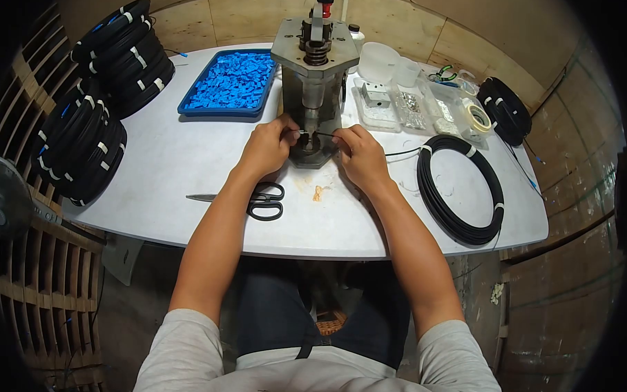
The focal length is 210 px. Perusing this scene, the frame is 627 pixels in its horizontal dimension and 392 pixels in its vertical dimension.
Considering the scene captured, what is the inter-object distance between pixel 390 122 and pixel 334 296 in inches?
33.30

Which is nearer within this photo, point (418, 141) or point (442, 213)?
point (442, 213)

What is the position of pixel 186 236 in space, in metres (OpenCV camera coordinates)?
(-0.240, 0.076, 0.345)

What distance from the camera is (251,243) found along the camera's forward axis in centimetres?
35.8

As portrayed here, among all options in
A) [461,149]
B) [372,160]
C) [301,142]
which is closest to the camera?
[372,160]

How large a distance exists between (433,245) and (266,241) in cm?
29.1

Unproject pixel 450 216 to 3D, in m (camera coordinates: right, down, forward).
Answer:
(0.286, 0.042, 0.377)

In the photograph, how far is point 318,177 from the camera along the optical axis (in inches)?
16.82

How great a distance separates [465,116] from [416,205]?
0.35 meters

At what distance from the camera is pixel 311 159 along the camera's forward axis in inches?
16.90

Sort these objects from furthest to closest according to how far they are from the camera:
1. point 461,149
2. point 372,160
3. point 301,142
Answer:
point 461,149
point 301,142
point 372,160

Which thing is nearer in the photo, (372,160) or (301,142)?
(372,160)

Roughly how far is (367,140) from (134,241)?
51.48 inches

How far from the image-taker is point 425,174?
16.46 inches

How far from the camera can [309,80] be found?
0.866 feet

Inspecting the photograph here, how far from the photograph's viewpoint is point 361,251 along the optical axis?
36.9cm

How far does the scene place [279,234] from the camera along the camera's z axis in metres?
0.37

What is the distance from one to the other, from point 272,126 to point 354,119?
24.7cm

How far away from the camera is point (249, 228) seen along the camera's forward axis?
368 mm

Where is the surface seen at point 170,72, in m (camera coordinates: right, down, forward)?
(-0.489, -0.433, 0.519)

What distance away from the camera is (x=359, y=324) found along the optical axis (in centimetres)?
45.5

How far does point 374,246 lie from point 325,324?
35.5cm
